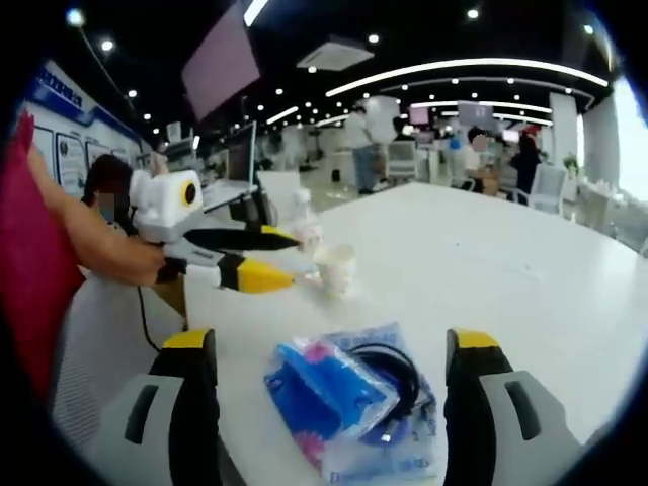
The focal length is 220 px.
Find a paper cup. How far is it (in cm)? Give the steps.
Pixel: (334, 260)
Edges: (335, 246), (335, 296)
Apparent span = 296 - 246 = 50 px
Real span ≈ 8.7 cm
Distance from the camera = focal length × real span / apparent span = 220 × 8.7 / 50 = 38.3 cm
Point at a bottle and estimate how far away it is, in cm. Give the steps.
Pixel: (307, 227)
Edges: (293, 226), (318, 218)
Apparent span = √((318 - 293)² + (226 - 218)²) = 26 px
Real span ≈ 4.7 cm
Distance from the camera = focal length × real span / apparent span = 220 × 4.7 / 26 = 39.8 cm
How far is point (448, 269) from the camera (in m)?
0.392
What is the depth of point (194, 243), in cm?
22.1
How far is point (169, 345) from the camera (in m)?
0.070
